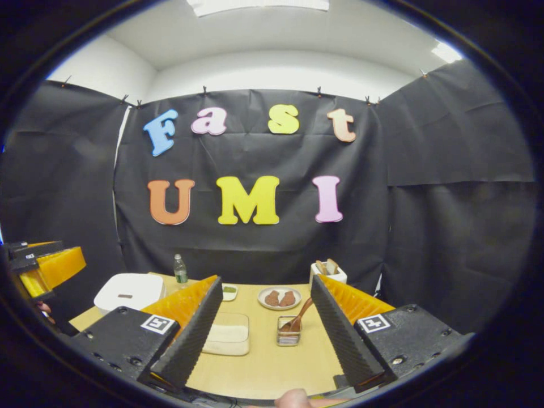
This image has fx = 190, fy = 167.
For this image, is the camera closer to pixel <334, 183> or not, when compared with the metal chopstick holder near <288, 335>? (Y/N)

N

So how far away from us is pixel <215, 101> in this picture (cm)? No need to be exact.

108 cm

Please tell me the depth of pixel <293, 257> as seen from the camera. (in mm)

1036 mm

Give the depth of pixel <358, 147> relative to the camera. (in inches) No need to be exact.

43 in

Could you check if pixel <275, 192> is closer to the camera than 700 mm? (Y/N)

N

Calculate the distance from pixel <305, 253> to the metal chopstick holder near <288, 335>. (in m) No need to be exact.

0.66 m

